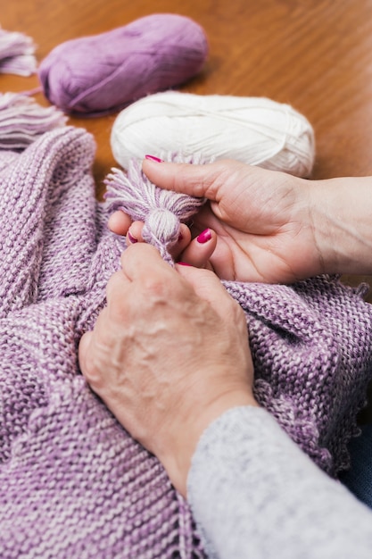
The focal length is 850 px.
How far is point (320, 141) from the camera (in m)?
0.67
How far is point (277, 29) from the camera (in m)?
0.73
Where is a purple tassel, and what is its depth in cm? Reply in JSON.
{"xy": [152, 204], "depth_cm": 53.5}
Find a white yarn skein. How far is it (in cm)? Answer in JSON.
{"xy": [216, 130], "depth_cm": 61.1}
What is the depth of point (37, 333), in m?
0.49
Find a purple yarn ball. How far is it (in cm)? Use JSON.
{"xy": [122, 63], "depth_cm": 66.5}
